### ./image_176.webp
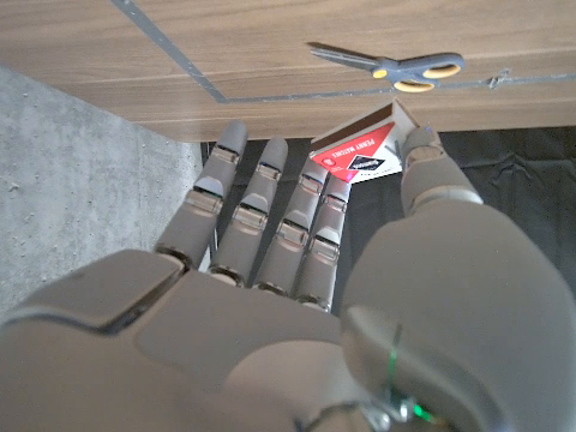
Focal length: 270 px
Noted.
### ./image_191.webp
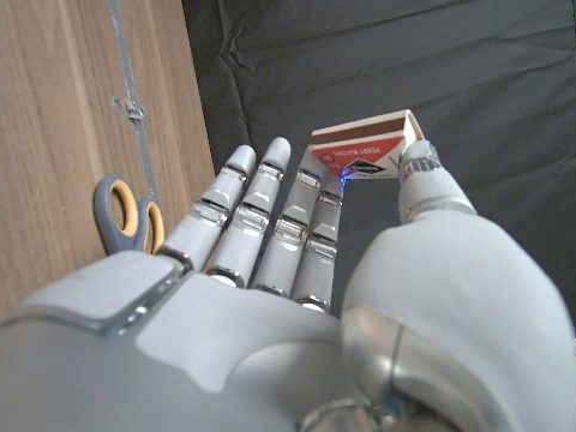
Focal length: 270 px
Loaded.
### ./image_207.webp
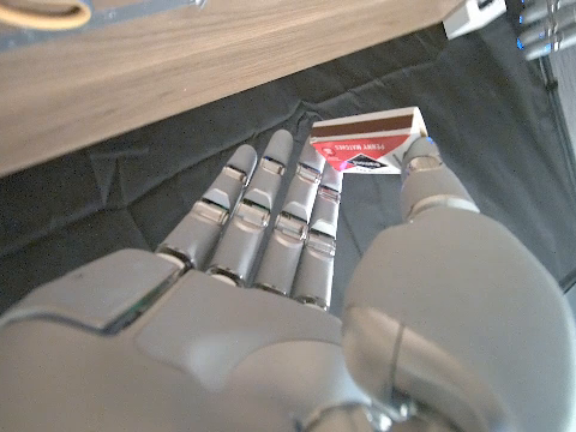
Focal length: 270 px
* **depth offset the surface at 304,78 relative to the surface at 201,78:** 15 centimetres
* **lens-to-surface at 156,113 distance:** 47 centimetres
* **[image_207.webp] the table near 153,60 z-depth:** 34 centimetres
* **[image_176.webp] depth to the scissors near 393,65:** 32 centimetres
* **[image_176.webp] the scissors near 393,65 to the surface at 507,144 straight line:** 49 centimetres
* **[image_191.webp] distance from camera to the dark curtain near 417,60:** 56 centimetres
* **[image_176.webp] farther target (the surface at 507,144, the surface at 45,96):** the surface at 507,144
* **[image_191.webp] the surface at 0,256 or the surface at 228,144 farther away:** the surface at 228,144
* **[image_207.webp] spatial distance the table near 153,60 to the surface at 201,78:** 10 centimetres
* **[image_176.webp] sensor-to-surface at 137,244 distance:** 57 centimetres
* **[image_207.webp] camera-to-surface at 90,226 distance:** 49 centimetres
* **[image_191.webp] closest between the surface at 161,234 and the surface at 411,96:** the surface at 161,234
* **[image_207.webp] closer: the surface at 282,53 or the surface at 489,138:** the surface at 282,53
